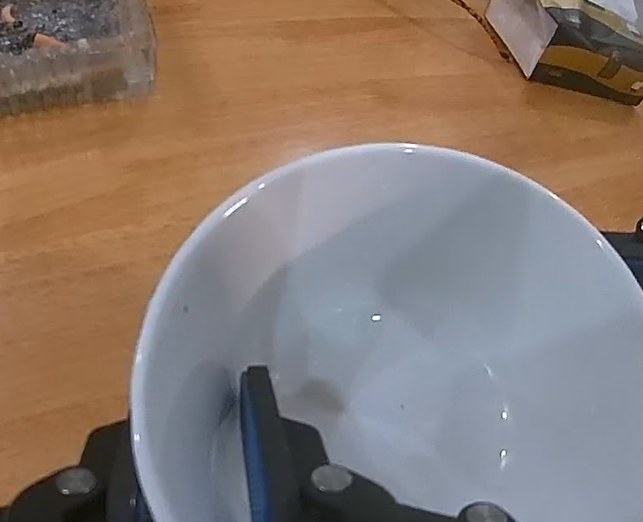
- Looking at this photo, what's the depth of pixel (516, 489)? Report lengths in cm.
- 12.8 cm
- Judge whether pixel (386, 127) lies more than 50 cm away from the camera. Write 1 for yes and 0 for no.
- 0
- Camera-to-pixel (364, 221) range? Report lengths in cm.
- 13.8 cm
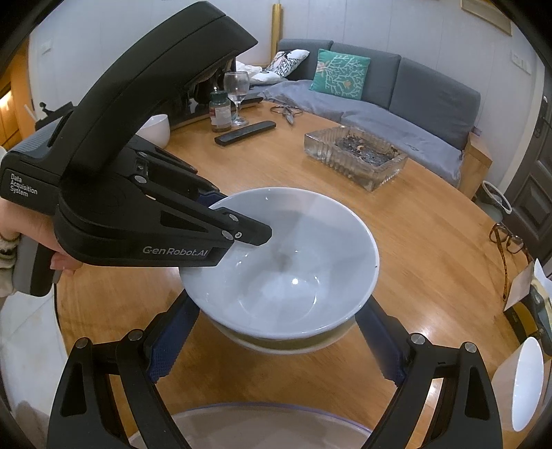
- Looking at this photo, what's the depth of pixel (294, 370)? Report lengths in cm.
- 14.6 cm
- Judge whether pixel (348, 284) lies more than 20 cm away from the camera. Write 1 for yes and 0 for no.
- 0
- Camera-to-pixel (412, 252) range? Report lengths in cm.
- 22.9 cm
